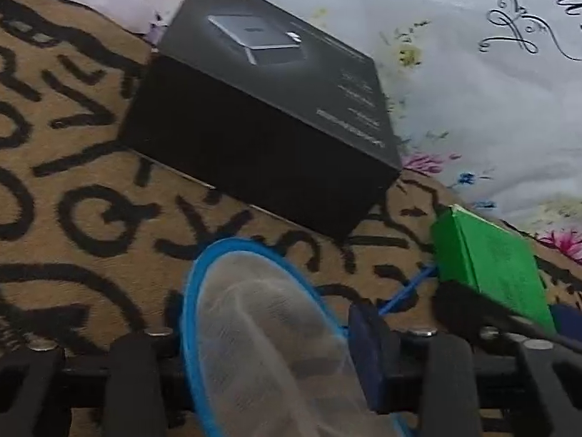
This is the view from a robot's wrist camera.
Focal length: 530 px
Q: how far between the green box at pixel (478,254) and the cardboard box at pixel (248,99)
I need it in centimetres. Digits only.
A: 12.5
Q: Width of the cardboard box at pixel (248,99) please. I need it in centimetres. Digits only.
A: 9.4
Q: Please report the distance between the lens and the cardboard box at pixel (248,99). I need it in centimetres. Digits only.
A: 17.2
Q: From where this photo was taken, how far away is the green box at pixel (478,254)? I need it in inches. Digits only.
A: 8.8
